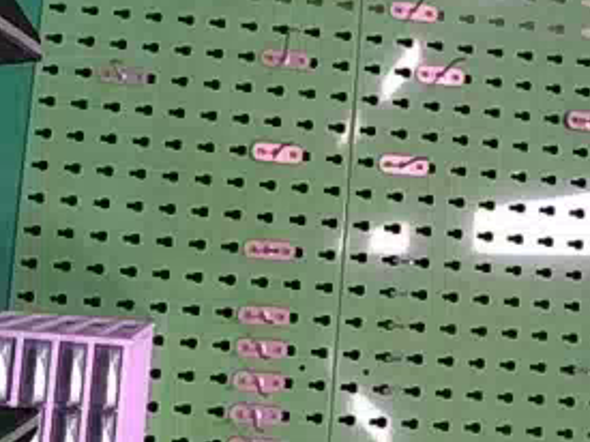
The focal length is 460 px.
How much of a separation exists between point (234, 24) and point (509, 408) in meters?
0.743

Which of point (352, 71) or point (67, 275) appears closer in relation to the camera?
point (67, 275)

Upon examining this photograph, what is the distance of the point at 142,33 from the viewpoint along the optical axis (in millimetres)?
713

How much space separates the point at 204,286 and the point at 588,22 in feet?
2.485

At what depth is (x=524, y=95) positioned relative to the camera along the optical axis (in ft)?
2.548

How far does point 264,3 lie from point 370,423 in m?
0.680

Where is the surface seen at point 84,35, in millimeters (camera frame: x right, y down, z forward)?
(-328, -289, 702)

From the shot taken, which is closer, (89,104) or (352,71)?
(89,104)

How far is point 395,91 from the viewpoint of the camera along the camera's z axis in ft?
2.472

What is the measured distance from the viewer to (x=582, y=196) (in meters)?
0.777

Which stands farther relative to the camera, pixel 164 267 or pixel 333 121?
pixel 333 121

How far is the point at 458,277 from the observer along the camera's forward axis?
0.745 m

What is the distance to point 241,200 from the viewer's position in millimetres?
713

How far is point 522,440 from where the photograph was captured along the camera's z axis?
0.740 meters

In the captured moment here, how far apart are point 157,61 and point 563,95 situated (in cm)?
65.4

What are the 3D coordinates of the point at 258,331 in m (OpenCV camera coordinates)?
(-0.057, 0.169, 0.702)

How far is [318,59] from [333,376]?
497 mm

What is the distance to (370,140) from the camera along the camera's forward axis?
744 mm

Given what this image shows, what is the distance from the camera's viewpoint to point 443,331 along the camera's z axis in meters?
0.753

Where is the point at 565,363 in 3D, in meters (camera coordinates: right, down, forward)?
(0.427, 0.227, 0.756)

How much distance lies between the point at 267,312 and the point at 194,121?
0.316 meters
